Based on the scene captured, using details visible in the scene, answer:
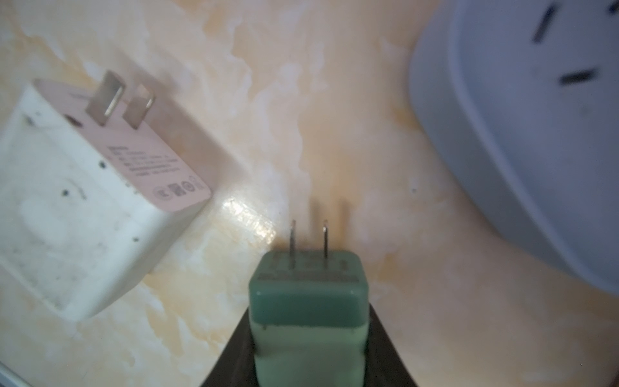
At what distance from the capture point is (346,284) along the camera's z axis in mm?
69

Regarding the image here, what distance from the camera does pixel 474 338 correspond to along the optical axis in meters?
0.096

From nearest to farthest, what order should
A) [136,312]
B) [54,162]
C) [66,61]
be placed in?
[54,162] < [66,61] < [136,312]

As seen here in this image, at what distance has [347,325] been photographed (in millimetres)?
69

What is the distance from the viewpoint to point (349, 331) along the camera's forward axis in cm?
6.9

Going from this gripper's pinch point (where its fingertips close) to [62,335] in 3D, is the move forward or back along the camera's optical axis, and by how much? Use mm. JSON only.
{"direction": "forward", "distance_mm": 23}

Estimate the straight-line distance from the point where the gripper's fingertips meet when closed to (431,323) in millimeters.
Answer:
56

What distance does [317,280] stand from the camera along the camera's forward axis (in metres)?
0.072

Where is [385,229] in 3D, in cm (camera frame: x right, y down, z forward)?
(3.2, 1.4, 9.0)

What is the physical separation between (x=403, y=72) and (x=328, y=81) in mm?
27

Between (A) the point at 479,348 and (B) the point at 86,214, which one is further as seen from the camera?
(A) the point at 479,348

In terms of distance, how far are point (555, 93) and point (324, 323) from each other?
0.082m

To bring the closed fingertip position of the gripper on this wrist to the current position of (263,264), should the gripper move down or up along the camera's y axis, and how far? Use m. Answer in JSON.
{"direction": "up", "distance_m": 0.026}

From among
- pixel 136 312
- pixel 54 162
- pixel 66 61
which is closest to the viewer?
pixel 54 162

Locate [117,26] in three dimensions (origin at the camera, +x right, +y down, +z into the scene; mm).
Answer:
(-75, -62, 85)

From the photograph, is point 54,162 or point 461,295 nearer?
point 54,162

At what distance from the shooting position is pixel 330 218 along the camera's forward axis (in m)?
0.091

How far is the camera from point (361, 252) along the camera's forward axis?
0.305 ft

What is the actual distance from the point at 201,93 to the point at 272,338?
0.090 meters

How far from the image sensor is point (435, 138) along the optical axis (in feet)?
0.246

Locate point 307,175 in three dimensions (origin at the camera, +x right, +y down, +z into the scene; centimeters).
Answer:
(0.0, -0.7, 8.9)

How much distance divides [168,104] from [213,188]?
0.119 feet

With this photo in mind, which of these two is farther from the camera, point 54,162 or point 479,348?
point 479,348

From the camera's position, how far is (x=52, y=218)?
67mm

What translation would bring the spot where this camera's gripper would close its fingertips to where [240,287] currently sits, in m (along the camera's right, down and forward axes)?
(-0.031, -0.010, 0.007)

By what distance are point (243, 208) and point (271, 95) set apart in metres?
0.045

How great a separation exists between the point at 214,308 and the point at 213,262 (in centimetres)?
2.3
